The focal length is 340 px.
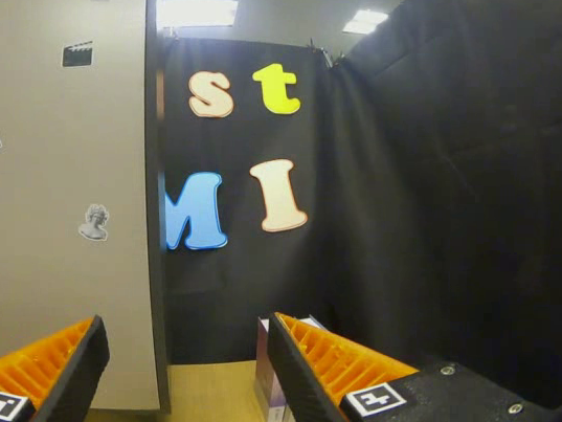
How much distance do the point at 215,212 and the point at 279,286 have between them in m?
0.370

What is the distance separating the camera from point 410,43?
888mm

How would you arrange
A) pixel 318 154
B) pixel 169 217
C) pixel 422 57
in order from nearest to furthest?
pixel 422 57 < pixel 169 217 < pixel 318 154

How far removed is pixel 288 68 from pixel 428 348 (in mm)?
1308

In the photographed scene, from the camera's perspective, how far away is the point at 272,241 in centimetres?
115.9

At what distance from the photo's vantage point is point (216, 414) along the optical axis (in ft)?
1.855

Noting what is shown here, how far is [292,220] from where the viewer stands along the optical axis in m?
1.192

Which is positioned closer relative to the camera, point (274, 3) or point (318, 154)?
point (318, 154)

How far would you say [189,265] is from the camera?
1060 mm

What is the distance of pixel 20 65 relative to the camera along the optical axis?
0.300 metres

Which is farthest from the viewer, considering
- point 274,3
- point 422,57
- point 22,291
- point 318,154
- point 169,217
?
point 274,3

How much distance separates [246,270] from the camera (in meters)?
1.114

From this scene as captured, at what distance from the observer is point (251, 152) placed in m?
1.194

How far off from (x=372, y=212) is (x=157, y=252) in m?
0.887

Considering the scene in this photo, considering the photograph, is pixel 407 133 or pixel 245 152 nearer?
pixel 407 133

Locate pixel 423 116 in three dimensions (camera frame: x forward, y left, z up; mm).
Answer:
(912, -446, 293)

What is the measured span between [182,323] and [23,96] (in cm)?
93.4

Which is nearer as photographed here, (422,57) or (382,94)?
(422,57)

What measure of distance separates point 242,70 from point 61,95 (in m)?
1.055

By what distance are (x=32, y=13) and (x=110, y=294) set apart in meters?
0.473

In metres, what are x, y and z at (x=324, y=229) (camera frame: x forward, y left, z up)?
(1.227, -0.164, -0.080)

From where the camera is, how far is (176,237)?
1056 mm

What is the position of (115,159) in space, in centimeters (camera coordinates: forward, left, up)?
(37.1, 20.3, 7.1)
